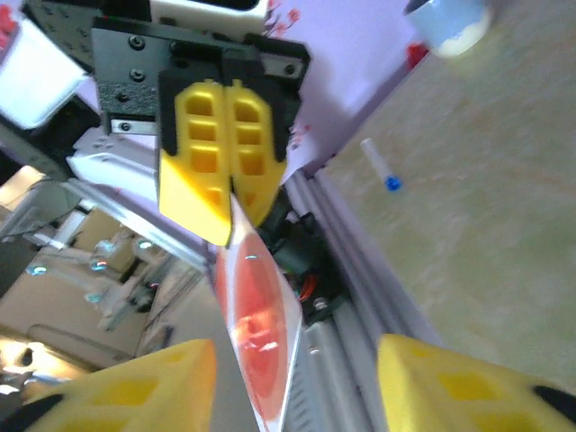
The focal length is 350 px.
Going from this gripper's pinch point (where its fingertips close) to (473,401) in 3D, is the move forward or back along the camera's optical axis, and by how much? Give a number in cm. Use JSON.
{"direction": "back", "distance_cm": 3.3}

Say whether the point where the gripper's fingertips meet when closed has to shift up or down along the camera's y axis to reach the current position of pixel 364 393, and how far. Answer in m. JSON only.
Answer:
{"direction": "down", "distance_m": 0.115}

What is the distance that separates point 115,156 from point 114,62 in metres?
0.286

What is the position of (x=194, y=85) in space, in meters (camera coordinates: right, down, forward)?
(-0.039, -0.053, 0.141)

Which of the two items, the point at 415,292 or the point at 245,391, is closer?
the point at 415,292

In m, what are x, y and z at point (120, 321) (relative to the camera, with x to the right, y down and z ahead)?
(-0.616, 0.380, 1.258)

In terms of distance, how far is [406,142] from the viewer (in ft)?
1.583

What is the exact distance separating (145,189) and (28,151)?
0.446 feet

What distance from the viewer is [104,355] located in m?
3.097

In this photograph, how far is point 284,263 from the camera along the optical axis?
43.4 cm

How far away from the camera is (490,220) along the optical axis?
0.302 metres

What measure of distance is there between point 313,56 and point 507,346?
598 mm

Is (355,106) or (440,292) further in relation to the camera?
(355,106)

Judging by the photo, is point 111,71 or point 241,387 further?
point 241,387

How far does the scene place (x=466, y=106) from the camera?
0.423 meters

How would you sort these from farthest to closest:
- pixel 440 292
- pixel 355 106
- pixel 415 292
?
pixel 355 106 > pixel 415 292 > pixel 440 292

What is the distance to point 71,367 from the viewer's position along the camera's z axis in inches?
118.23

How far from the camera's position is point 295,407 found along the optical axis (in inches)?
13.78

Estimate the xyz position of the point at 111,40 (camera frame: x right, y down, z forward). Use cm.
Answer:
(-7.2, -7.1, 13.9)

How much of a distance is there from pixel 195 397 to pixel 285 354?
0.96 inches

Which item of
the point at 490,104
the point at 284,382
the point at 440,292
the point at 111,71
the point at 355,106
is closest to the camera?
the point at 284,382

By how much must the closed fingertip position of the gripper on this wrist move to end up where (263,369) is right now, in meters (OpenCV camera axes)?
(-0.010, 0.007, 0.007)

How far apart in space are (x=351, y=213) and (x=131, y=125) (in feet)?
1.157

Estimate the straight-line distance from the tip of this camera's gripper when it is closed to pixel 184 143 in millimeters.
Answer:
86

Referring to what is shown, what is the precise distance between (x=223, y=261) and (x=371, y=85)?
66.0 centimetres

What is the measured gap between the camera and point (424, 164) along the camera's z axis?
42.1 centimetres

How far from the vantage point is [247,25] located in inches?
6.51
